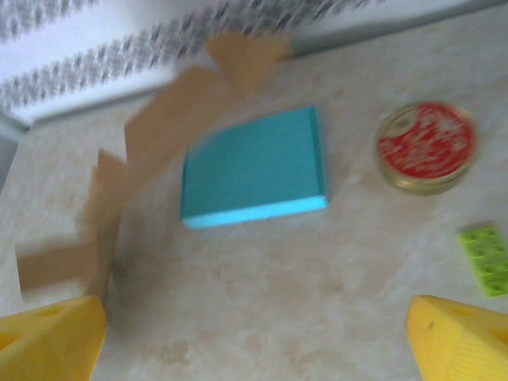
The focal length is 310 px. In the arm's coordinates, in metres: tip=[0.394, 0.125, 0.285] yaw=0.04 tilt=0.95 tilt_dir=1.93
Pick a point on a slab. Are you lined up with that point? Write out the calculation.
Slab: at (258, 163)
Going straight down, the gripper lands at: (360, 329)
Offset right in the picture ~ -0.097 m
Offset up in the picture ~ 0.200 m
Picture right, in the arm's axes = (cos(yaw), sin(yaw)) = (cos(0.04), sin(0.04)) = (0.999, 0.040)
Picture up, in the arm's axes = (-sin(yaw), cos(yaw)) = (-0.040, 0.999)
Move = offset right * picture right + offset up * picture up = -0.097 * (0.999, 0.040) + 0.200 * (-0.040, 0.999) = (-0.105, 0.196) m
New position = tip + move = (0.394, 0.125) + (-0.105, 0.196) = (0.289, 0.321) m
Distance to move = sqrt((-0.105)**2 + 0.196**2) = 0.222 m
Lined up (within 0.02 m)? 0.222 >= 0.02, so no
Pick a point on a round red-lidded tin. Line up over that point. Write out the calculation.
Round red-lidded tin: at (427, 147)
Going straight down, the gripper lands at: (360, 329)
Offset right in the picture ~ 0.095 m
Offset up in the picture ~ 0.171 m
Picture right, in the arm's axes = (cos(yaw), sin(yaw)) = (cos(0.04), sin(0.04)) = (0.999, 0.040)
Picture up, in the arm's axes = (-sin(yaw), cos(yaw)) = (-0.040, 0.999)
Move = offset right * picture right + offset up * picture up = 0.095 * (0.999, 0.040) + 0.171 * (-0.040, 0.999) = (0.088, 0.175) m
New position = tip + move = (0.394, 0.125) + (0.088, 0.175) = (0.482, 0.300) m
Distance to move = sqrt(0.088**2 + 0.175**2) = 0.196 m
Lined up before the move (within 0.02 m)? 0.196 >= 0.02, so no
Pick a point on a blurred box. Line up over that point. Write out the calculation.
Blurred box: at (151, 131)
Going straight down, the gripper lands at: (360, 329)
Offset right in the picture ~ -0.190 m
Offset up in the picture ~ 0.211 m
Picture right, in the arm's axes = (cos(yaw), sin(yaw)) = (cos(0.04), sin(0.04)) = (0.999, 0.040)
Picture up, in the arm's axes = (-sin(yaw), cos(yaw)) = (-0.040, 0.999)
Move = offset right * picture right + offset up * picture up = -0.190 * (0.999, 0.040) + 0.211 * (-0.040, 0.999) = (-0.198, 0.203) m
New position = tip + move = (0.394, 0.125) + (-0.198, 0.203) = (0.196, 0.328) m
Distance to move = sqrt((-0.198)**2 + 0.203**2) = 0.284 m
Lined up before the move (within 0.02 m)? 0.284 >= 0.02, so no
